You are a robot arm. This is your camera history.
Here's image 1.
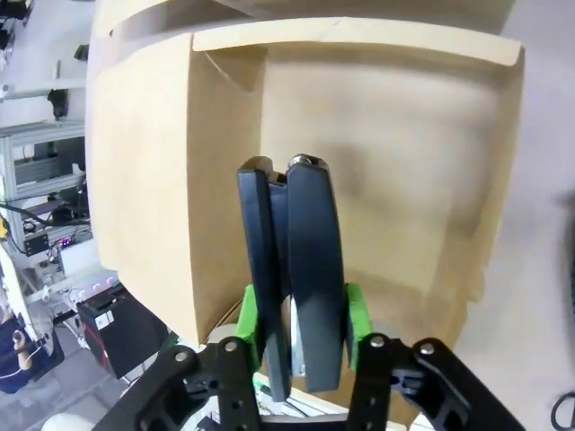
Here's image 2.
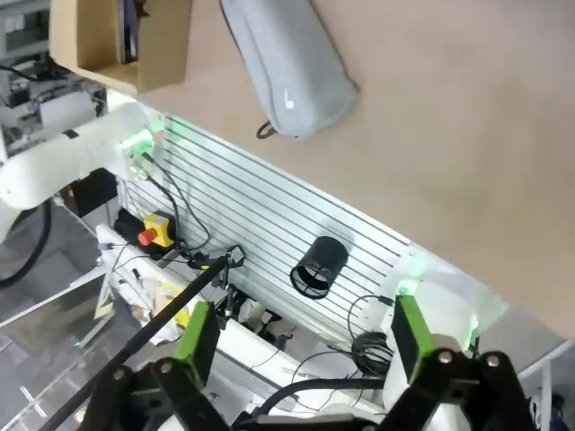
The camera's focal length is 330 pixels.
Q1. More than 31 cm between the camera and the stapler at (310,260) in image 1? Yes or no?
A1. No

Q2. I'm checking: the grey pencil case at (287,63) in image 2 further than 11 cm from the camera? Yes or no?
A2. Yes

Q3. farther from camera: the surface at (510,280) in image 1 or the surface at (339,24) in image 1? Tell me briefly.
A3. I'd go with the surface at (510,280) in image 1.

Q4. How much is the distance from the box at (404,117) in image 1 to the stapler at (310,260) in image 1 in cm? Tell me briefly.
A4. About 14.1 cm, straight-line.

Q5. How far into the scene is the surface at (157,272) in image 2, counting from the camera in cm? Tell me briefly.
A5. It's roughly 84.4 cm from the lens.

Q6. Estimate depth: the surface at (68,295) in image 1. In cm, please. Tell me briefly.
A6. The surface at (68,295) in image 1 sits about 161.6 cm away.

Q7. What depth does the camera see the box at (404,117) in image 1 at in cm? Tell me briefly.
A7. I'd estimate 20.8 cm.

